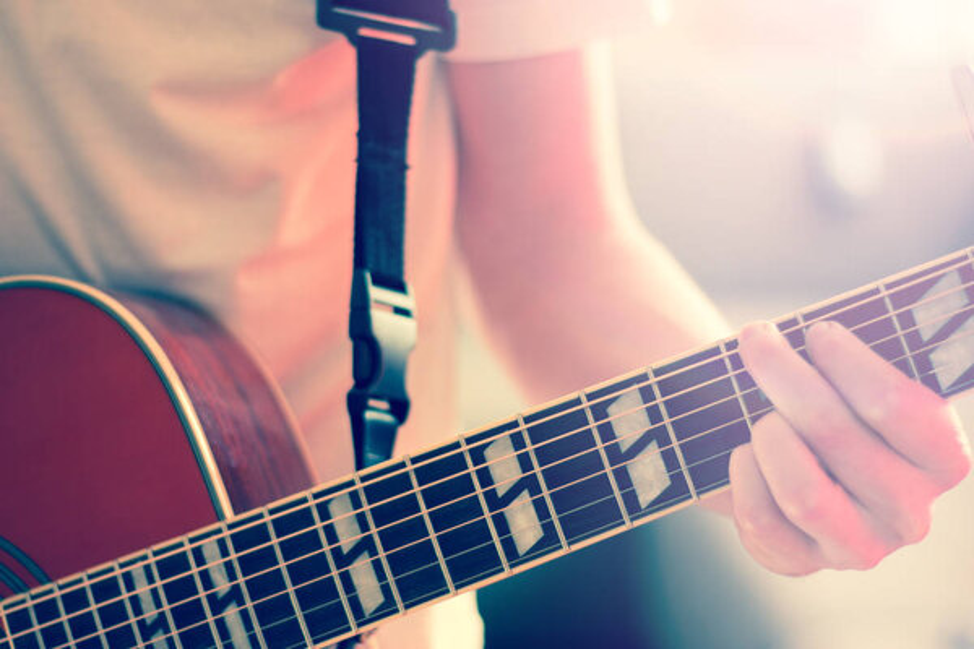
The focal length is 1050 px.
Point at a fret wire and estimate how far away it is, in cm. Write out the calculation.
Location: (377, 544)
Edge pixels: (354, 474), (401, 612)
Size in pixels = sqrt((401 - 354)^2 + (612 - 474)^2) = 146 px
Physical size ≈ 5.1 cm
Depth = focal length * physical size / size in pixels = 1050 * 5.1 / 146 = 36.7 cm
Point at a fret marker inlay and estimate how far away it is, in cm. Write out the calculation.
Location: (346, 544)
Edge pixels: (336, 497), (374, 610)
Size in pixels = sqrt((374 - 336)^2 + (610 - 497)^2) = 119 px
Physical size ≈ 4.2 cm
Depth = focal length * physical size / size in pixels = 1050 * 4.2 / 119 = 37.1 cm
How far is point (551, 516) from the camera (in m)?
0.365
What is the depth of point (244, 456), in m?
0.412
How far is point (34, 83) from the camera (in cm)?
43.4
